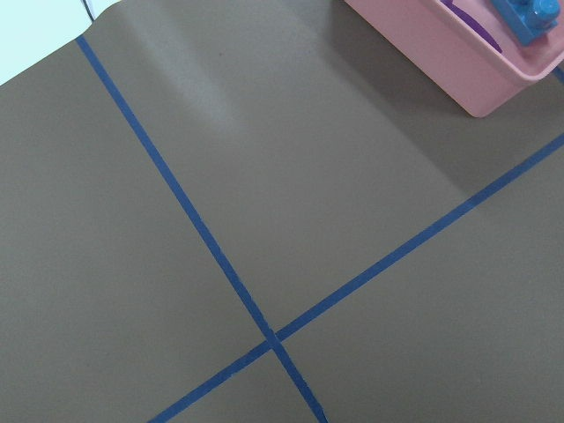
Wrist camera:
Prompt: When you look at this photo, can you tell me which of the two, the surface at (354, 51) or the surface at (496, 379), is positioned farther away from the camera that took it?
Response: the surface at (354, 51)

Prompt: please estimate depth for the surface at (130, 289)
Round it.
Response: 42 cm

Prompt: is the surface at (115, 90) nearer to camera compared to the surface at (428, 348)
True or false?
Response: false

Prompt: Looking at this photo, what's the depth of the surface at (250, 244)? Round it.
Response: 42 cm

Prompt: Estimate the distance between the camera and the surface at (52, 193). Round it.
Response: 44 cm

